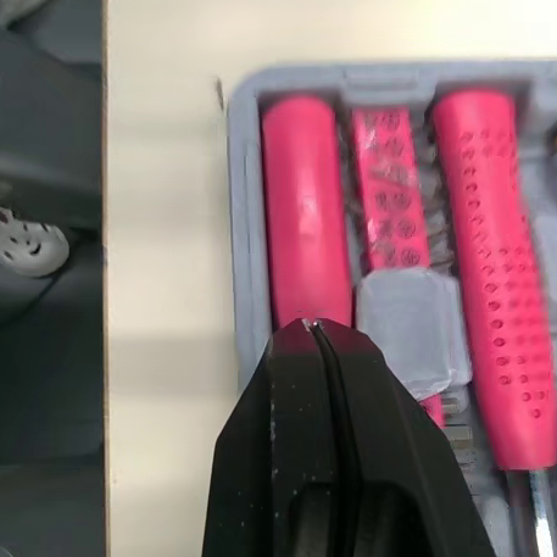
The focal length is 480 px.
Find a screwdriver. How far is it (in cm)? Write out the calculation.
Location: (474, 122)
Opposite edges: (470, 343), (547, 331)
Apparent size = sqrt((547 - 470)**2 + (343 - 331)**2) = 78 px
True size ~ 1.9 cm
Distance from the camera = focal length * true size / apparent size = 480 * 1.9 / 78 = 11.7 cm
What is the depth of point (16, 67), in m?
0.24
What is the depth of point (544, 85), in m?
0.13
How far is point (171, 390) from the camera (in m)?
0.13
